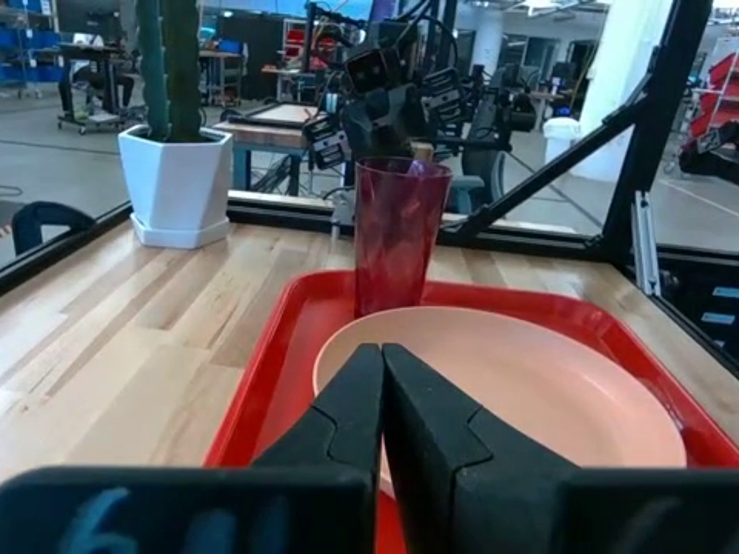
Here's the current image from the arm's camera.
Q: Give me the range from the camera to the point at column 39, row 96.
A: 5.20 m, roughly.
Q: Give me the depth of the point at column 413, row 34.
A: I'd estimate 0.59 m.
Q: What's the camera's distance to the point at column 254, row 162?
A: 2.16 m from the camera.
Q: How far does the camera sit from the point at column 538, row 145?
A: Estimated at 4.81 m.
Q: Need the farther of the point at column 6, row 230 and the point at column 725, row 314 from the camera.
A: My answer is the point at column 6, row 230.
